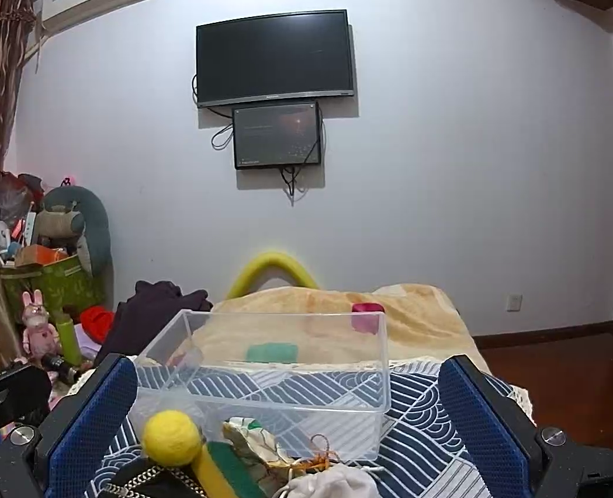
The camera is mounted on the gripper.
Work out how far the spot at pixel (267, 348) is from the camera's viewpoint. Give it in metres. Return JSON.
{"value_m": 0.440}
Work out how far the spot at pixel (188, 443) is from the camera's viewpoint. Give it in metres. Return JSON.
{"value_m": 0.241}
Work out how far the spot at pixel (140, 460) is from the camera's viewpoint. Give it in metres. Return JSON.
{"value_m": 0.239}
